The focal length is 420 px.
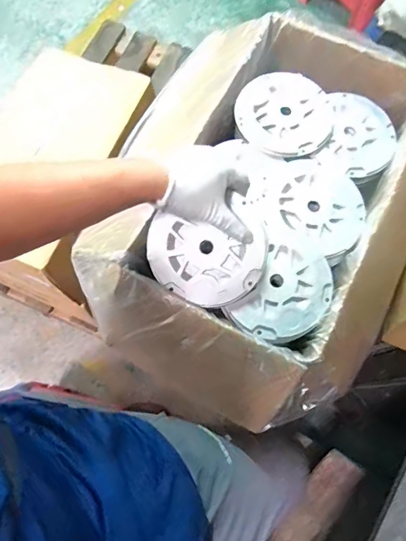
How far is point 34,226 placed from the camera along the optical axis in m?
0.379

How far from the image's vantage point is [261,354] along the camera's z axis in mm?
467

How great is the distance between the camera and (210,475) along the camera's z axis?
1.617 feet

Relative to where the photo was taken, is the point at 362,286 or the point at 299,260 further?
the point at 362,286

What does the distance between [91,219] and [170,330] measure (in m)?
0.161

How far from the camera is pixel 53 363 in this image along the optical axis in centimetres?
123.8

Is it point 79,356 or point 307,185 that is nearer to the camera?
point 307,185

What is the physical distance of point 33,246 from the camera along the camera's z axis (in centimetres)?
40.1

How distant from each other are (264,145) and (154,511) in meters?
0.467

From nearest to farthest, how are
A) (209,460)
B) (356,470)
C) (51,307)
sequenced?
1. (209,460)
2. (356,470)
3. (51,307)

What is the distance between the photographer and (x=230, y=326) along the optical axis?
0.473m

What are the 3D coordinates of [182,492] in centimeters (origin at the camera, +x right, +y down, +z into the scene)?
(-2.3, 24.9, 47.1)

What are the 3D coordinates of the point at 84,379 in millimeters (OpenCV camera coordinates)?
(-349, 321, 1241)

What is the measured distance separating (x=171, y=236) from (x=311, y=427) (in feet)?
2.479

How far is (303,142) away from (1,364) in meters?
1.052

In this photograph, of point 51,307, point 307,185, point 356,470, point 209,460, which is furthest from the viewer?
point 51,307

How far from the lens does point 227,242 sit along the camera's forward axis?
48.7 cm

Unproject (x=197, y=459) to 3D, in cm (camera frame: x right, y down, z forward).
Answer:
(-0.6, 22.1, 49.2)

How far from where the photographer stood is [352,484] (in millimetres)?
782

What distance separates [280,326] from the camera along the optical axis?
49.9cm

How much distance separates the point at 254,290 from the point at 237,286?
3.1cm

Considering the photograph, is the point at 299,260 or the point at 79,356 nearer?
the point at 299,260

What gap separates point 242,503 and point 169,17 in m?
1.725
